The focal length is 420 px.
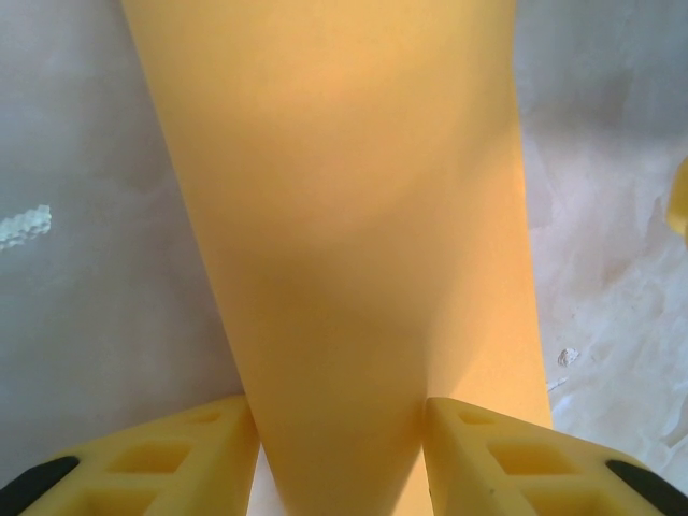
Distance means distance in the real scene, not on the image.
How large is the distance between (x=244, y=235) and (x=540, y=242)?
0.276 feet

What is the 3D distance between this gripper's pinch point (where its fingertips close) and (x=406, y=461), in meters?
0.03

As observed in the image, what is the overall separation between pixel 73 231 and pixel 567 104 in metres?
0.12

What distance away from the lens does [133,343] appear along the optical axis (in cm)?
7.9

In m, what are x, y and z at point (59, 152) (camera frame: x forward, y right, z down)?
(0.068, -0.045, -0.018)

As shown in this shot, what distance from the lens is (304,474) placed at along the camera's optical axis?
0.10m

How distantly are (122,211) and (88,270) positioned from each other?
1.2 cm

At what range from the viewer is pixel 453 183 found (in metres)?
0.10

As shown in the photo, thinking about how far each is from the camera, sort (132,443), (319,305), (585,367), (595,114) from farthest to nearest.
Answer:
(585,367) > (595,114) > (319,305) > (132,443)

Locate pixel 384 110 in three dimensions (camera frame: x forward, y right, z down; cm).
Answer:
(8.8, 1.0, -3.2)

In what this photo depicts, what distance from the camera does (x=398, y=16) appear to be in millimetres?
85

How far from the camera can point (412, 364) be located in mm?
101

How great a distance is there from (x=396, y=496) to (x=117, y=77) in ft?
0.36

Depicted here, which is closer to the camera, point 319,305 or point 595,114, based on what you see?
point 319,305

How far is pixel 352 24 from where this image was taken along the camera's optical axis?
8.1cm

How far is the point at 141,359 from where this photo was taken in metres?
0.08

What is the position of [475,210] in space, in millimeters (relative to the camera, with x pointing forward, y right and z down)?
(104, 34, -13)

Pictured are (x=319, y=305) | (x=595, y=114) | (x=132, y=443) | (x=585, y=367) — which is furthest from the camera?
(x=585, y=367)

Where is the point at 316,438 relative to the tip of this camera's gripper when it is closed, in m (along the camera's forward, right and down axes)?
(0.000, -0.005, 0.005)

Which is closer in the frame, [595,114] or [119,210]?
[119,210]

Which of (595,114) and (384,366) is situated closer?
(384,366)

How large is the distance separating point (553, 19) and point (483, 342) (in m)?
0.08

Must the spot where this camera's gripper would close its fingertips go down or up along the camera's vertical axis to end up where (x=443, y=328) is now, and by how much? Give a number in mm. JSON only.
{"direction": "up", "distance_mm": 18}

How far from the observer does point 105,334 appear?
77 mm

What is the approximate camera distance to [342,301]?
91 mm

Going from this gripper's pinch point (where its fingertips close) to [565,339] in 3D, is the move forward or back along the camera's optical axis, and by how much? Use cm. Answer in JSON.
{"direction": "forward", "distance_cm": 3.9}

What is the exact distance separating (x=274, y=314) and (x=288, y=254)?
0.041 ft
